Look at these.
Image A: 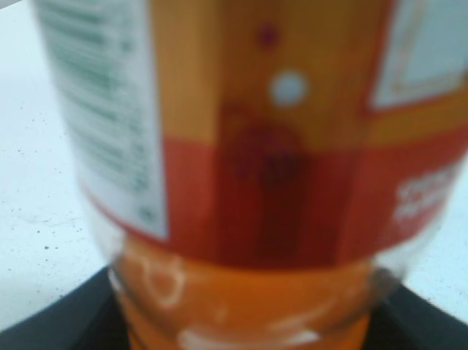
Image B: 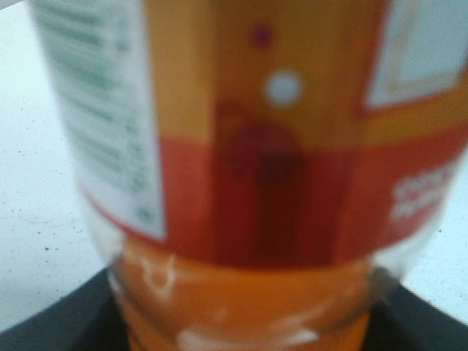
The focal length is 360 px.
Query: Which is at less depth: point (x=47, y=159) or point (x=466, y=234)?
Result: point (x=466, y=234)
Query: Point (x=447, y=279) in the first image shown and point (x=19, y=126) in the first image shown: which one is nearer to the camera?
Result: point (x=447, y=279) in the first image shown
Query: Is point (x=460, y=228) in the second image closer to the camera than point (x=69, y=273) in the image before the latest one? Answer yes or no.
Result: no
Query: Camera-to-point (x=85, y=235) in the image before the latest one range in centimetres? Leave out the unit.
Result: 16.1
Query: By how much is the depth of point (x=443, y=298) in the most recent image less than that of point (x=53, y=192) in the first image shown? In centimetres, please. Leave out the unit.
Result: 3.7
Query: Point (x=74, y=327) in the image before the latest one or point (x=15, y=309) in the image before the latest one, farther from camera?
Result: point (x=15, y=309) in the image before the latest one
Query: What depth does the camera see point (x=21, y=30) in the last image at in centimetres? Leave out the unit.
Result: 28.4
